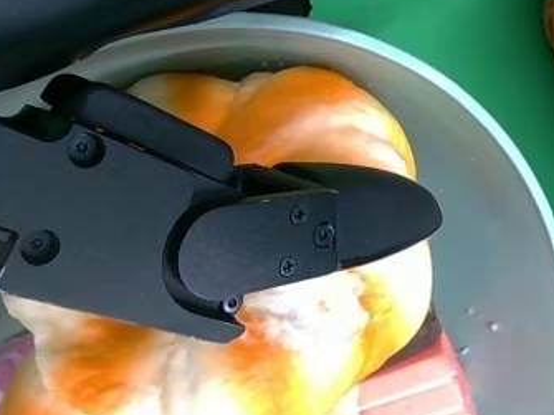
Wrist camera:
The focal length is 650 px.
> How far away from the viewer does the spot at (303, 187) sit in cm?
Approx. 12.7 cm.
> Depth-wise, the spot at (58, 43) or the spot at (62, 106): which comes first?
The spot at (58, 43).
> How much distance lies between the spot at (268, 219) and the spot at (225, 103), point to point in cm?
Approx. 5.8 cm.
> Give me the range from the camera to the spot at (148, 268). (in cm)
Approx. 10.8 cm.
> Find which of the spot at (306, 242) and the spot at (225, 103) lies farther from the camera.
The spot at (225, 103).
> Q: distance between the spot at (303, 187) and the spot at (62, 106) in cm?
Approx. 4.6 cm.
